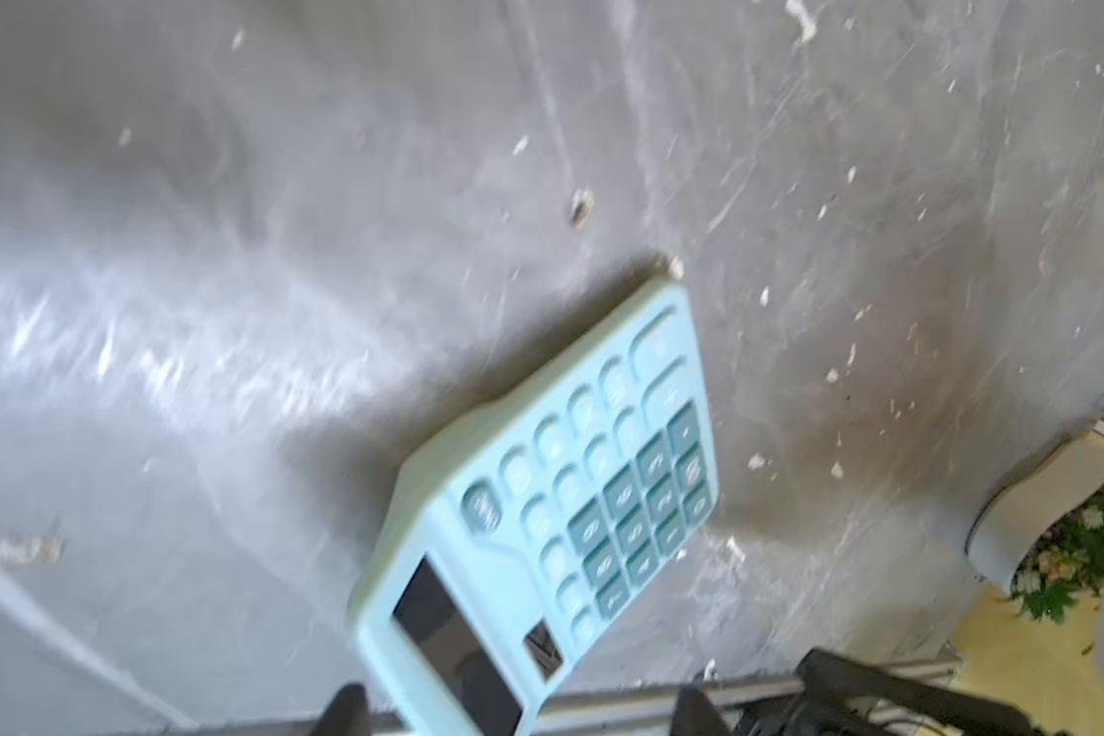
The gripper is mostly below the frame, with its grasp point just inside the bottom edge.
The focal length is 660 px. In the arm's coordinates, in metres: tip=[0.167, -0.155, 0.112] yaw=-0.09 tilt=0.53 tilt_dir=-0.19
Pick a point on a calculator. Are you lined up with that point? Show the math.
Calculator: pixel (554, 497)
Where the gripper would land: (307, 370)
Offset right in the image ≈ 0.065 m
Offset up in the image ≈ -0.053 m
Image right, in the arm's axes = (cos(yaw), sin(yaw)) = (cos(-0.09), sin(-0.09)) = (0.996, -0.090)
Image up, in the arm's axes = (-sin(yaw), cos(yaw)) = (0.090, 0.996)
Move = offset right × image right + offset up × image up = 0.065 × (0.996, -0.090) + (-0.053) × (0.090, 0.996) = (0.060, -0.059) m
New position = tip + move = (0.167, -0.155) + (0.060, -0.059) = (0.227, -0.214) m
Length of the move = √(0.060² + (-0.059)²) = 0.084 m
Lined up (within 0.02 m)? 0.084 ≥ 0.02, so no
